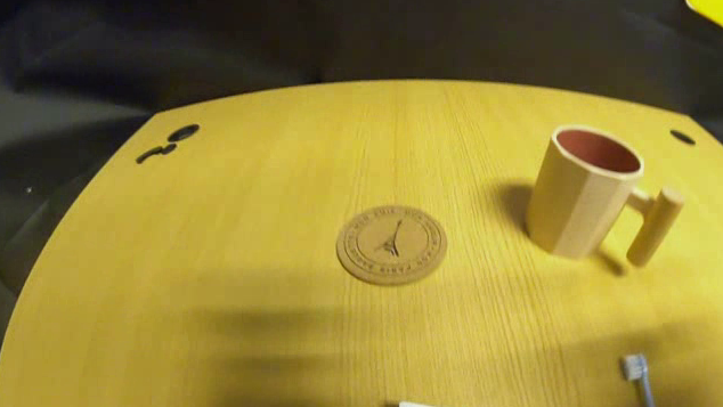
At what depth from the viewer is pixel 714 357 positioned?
16.0 centimetres

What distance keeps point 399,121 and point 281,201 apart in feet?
0.716

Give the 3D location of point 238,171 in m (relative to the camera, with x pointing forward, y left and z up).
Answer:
(0.413, 0.144, 0.048)

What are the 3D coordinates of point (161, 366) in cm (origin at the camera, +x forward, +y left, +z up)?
(21.8, 15.7, -12.1)

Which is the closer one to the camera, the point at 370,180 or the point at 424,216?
the point at 424,216

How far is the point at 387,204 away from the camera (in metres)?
0.336

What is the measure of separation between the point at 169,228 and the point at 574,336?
383 millimetres

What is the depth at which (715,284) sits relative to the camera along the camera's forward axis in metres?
0.218

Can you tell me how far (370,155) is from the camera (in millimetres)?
413

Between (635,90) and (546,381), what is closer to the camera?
(546,381)

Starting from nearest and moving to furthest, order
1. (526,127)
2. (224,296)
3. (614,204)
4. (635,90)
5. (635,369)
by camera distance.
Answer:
(635,369) < (614,204) < (224,296) < (526,127) < (635,90)

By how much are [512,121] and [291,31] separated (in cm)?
38.1

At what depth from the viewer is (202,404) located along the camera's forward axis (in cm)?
19.2

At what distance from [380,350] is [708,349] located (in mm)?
268

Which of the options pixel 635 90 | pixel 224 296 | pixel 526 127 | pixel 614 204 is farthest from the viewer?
pixel 635 90

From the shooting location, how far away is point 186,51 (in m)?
0.529

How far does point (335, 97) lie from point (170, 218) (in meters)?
0.337

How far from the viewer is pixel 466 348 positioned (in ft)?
0.683

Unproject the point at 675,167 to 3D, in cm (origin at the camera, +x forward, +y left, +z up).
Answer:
(38.1, -43.3, 9.2)

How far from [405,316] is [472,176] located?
19.6 cm

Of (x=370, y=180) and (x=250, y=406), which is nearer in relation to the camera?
(x=250, y=406)

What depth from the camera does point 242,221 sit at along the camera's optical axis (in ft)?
1.108

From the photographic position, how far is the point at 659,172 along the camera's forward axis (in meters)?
0.368
